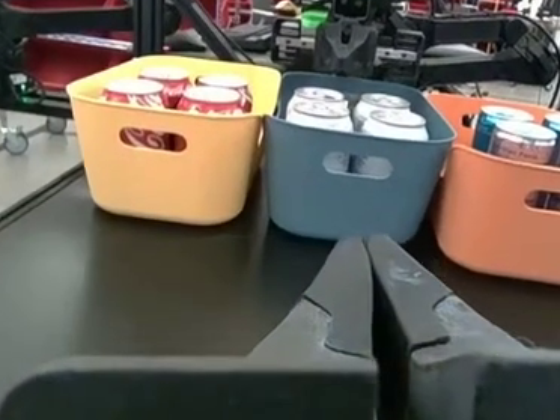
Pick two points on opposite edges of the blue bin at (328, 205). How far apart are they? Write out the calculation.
Actual span ~ 16.0 cm
Edges: (265, 149), (439, 171)
Apparent span = sqrt((439 - 265)**2 + (171 - 149)**2) = 175 px
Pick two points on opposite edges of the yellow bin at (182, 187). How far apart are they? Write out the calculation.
Actual span ~ 16.8 cm
Edges: (75, 127), (259, 149)
Apparent span = sqrt((259 - 75)**2 + (149 - 127)**2) = 185 px
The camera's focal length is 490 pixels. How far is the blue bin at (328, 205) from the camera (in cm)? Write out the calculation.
Distance from the camera = focal length * actual span / apparent span = 490 * 16.0 / 175 = 44.8 cm
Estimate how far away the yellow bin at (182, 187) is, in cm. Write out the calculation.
Distance from the camera = focal length * actual span / apparent span = 490 * 16.8 / 185 = 44.5 cm
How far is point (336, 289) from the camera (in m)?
0.08
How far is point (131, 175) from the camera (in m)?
0.46
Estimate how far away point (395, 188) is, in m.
0.44
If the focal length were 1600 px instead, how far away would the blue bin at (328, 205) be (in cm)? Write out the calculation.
Distance from the camera = focal length * actual span / apparent span = 1600 * 16.0 / 175 = 146.3 cm
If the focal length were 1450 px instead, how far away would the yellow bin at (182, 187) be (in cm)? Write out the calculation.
Distance from the camera = focal length * actual span / apparent span = 1450 * 16.8 / 185 = 131.7 cm
